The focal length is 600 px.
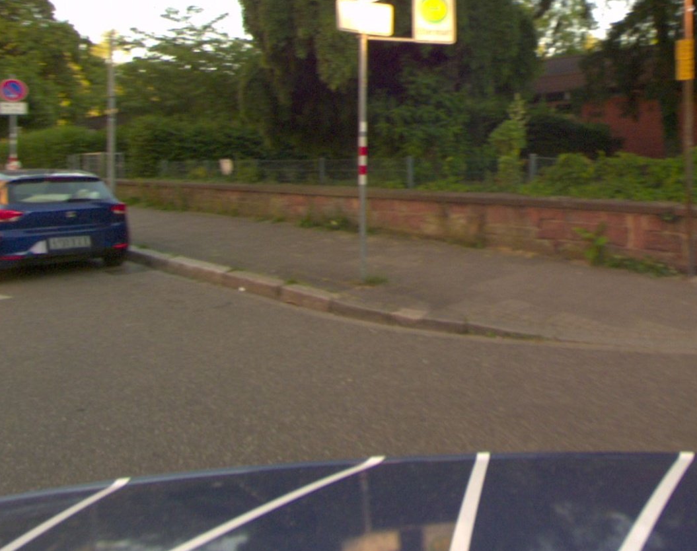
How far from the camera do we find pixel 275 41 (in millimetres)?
9067

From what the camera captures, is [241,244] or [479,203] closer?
[479,203]

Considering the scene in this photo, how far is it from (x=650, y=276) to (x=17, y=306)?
7289 millimetres

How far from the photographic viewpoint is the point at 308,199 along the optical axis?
1124 centimetres

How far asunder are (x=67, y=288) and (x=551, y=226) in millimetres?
6492

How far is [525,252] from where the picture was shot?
7.51m

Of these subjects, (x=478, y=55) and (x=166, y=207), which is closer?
(x=478, y=55)

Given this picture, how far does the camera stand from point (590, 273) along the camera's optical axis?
263 inches

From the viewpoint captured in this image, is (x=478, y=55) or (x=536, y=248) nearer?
(x=536, y=248)

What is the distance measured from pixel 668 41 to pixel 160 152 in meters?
14.0

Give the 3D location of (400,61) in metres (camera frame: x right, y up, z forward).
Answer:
(1.07, 4.37, 12.03)

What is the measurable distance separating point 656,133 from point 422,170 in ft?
38.4

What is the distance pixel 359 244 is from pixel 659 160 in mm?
13914

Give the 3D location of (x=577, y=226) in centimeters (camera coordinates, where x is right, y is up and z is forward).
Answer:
(273, 52, 680)

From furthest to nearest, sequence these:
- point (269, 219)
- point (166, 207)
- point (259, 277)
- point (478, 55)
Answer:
point (166, 207) → point (269, 219) → point (478, 55) → point (259, 277)

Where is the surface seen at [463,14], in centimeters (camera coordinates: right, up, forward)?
(209, 475, 1033)

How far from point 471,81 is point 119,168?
43.1 ft

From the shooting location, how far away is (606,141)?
61.1 ft

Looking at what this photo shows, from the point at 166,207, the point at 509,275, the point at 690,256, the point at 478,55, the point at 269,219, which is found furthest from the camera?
the point at 166,207

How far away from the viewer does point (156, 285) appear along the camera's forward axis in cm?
916

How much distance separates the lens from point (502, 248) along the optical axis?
783cm

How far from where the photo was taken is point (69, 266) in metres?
8.94

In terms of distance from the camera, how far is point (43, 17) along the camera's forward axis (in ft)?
124
